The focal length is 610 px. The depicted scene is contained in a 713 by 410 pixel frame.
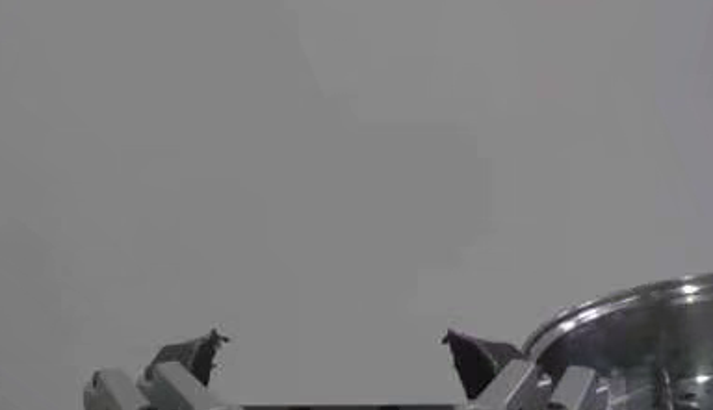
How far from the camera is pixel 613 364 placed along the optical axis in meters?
0.435

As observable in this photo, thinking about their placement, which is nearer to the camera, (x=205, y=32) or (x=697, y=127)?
(x=205, y=32)

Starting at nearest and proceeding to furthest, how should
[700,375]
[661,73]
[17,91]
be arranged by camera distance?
[700,375] < [17,91] < [661,73]

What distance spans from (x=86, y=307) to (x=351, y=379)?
277 millimetres

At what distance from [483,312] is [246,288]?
243 mm

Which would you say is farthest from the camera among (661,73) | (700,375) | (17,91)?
(661,73)

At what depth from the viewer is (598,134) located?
2.077 feet

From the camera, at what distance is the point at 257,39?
0.581 m

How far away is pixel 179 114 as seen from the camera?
0.576m

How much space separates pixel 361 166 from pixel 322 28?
0.452 ft

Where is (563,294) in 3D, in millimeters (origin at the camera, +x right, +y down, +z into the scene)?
(210, 91, 647)

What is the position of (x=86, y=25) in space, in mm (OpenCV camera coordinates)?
(-256, -170, 556)

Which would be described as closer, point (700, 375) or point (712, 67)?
point (700, 375)

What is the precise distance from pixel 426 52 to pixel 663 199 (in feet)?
0.938

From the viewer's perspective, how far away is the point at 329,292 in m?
0.615

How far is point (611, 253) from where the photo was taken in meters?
0.648

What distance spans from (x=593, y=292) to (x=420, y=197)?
20.7 cm

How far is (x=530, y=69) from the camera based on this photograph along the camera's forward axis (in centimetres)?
61.8

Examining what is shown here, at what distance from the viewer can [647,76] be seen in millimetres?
633

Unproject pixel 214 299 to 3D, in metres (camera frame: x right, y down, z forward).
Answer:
(-0.143, 0.094, 0.600)

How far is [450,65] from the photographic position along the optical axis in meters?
0.608

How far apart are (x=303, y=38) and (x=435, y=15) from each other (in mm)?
130
